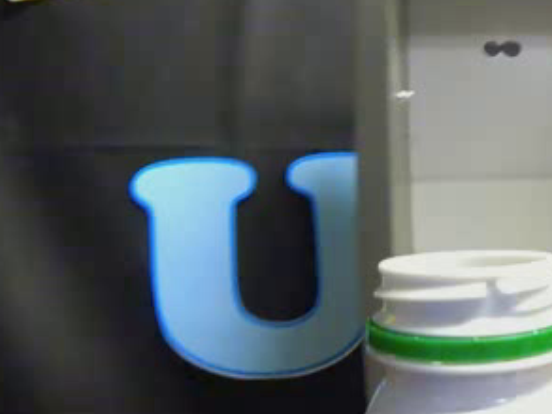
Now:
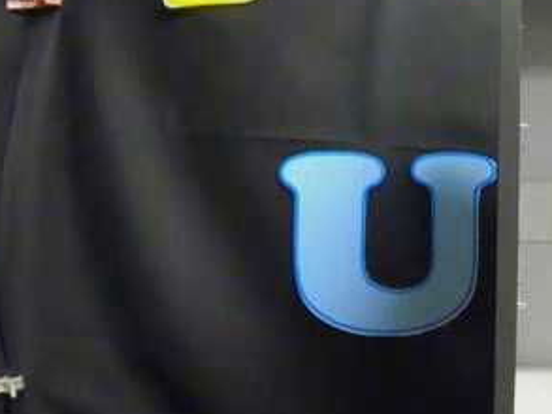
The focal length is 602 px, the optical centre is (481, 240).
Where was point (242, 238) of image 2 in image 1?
[91, 266]
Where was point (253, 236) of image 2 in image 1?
[103, 263]
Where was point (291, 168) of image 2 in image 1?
[144, 181]
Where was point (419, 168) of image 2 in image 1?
[295, 174]
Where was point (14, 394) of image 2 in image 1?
out of view
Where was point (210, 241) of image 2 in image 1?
[57, 272]
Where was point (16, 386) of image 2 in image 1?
out of view
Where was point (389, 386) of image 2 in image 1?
out of view
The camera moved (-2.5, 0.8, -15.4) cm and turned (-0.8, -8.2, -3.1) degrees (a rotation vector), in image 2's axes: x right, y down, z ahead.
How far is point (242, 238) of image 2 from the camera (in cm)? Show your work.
Match in image 1: (91, 266)
Lens distortion: too large to triangulate
Depth by eye ≈ 81.9 cm
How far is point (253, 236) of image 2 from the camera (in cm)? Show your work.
Match in image 1: (103, 263)
Lens distortion: too large to triangulate
Depth by eye ≈ 82.0 cm
